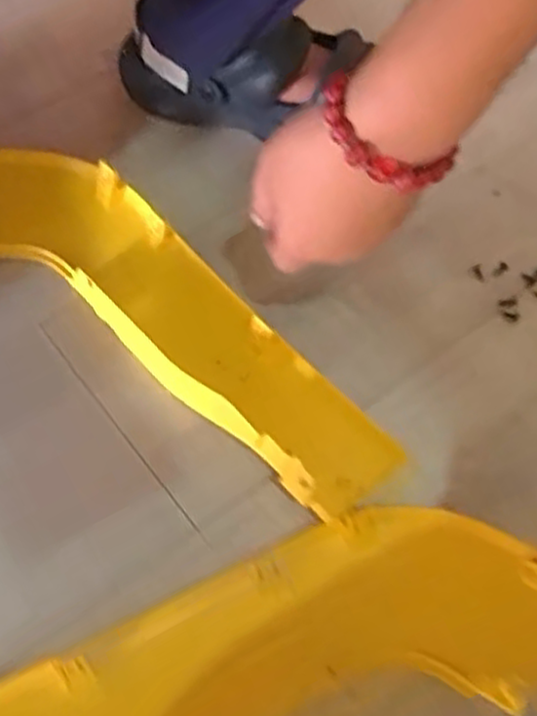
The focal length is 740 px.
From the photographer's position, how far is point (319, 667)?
0.409 m

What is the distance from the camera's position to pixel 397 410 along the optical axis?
0.503m

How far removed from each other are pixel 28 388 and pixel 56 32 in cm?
36.4

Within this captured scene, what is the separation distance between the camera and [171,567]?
441 millimetres

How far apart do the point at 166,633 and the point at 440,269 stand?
0.332 meters

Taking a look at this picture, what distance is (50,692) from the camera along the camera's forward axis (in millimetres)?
396

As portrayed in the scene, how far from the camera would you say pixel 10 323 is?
0.538 metres

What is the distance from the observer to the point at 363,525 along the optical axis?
0.437 meters

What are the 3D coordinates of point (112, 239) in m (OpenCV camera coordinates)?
(-0.122, -0.092, 0.574)

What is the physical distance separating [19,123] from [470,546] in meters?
0.537

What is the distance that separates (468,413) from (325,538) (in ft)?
0.462

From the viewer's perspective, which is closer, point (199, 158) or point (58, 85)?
point (199, 158)

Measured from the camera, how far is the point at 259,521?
46.2 cm

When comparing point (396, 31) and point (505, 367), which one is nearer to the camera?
point (396, 31)

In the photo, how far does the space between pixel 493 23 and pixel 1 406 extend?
1.241ft

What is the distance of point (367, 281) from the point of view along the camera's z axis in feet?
1.829

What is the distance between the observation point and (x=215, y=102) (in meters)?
0.597

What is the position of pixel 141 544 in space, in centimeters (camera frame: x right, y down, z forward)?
(-8.0, 11.7, 45.1)

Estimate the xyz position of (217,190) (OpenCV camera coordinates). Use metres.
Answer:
(-0.042, -0.135, 0.605)

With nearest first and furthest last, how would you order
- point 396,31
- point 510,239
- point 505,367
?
point 396,31 → point 505,367 → point 510,239

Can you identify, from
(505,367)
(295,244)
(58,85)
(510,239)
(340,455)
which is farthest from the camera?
(58,85)

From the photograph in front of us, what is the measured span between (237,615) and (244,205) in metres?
0.327

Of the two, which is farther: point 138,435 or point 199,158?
point 199,158
